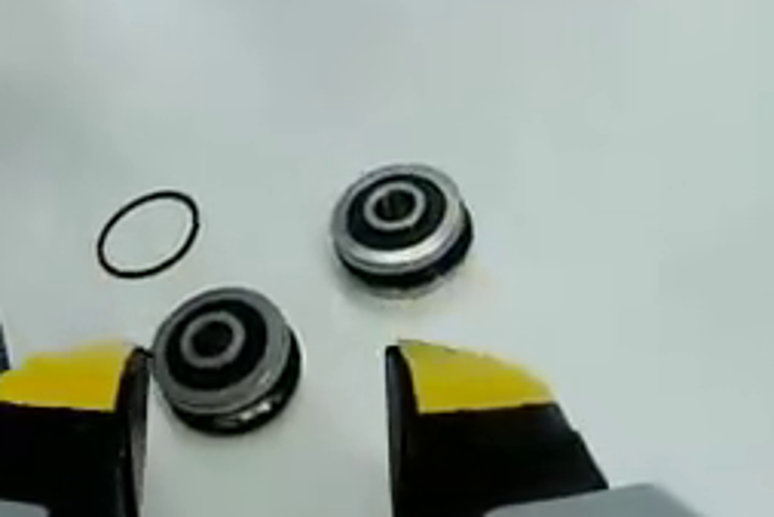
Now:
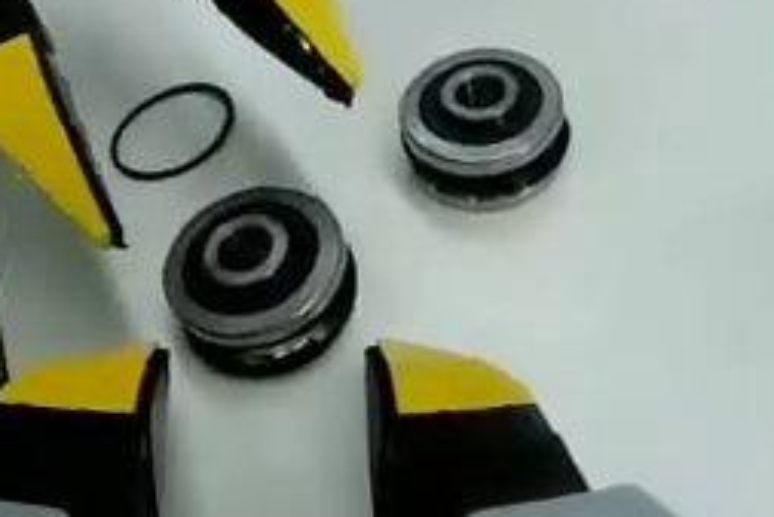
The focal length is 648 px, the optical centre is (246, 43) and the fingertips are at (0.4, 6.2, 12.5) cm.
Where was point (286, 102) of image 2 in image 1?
[242, 203]
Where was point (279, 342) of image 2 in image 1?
[243, 408]
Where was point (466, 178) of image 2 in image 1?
[389, 276]
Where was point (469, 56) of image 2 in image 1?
[388, 172]
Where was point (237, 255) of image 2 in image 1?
[206, 344]
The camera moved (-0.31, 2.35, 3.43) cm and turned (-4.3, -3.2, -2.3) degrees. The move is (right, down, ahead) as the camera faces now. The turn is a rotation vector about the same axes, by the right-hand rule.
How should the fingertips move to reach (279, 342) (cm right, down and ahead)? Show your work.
In image 1: (243, 408)
Lens distortion: too large to triangulate
Estimated depth ~ 12.2 cm
Right of the camera ~ 0.7 cm
Down from the camera ~ 6.1 cm
From the fingertips = (right, down, depth) - fingertips = (0.7, 6.1, 12.2) - (0.4, 6.2, 12.5) = (0.3, -0.1, -0.3) cm
Is that point where the fingertips would close? yes
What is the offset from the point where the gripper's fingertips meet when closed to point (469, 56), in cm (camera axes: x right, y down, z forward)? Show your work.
In image 1: (388, 172)
Lens distortion: small
With the camera's turn undone = (388, 172) rotated by (4.3, 3.2, 2.3) degrees = (420, 130)
Disparity in y = 130 - 56 = 74 px
Pixels from centre = 130 - 43 = 87 px
Depth = (focal length * move down - pixels from centre * move ahead) / disparity = (648 * 2.35 - 87 * 3.43) / 74 = (1522.8 - 298.41) / 74 = 1224.39 / 74 = 16.5 cm
Right of the camera ~ 5.9 cm
Down from the camera ~ 0.3 cm
From the fingertips = (right, down, depth) - fingertips = (5.9, 0.3, 16.5) - (0.4, 6.2, 12.5) = (5.5, -5.9, 4.0) cm
Is that point where the fingertips would close? no
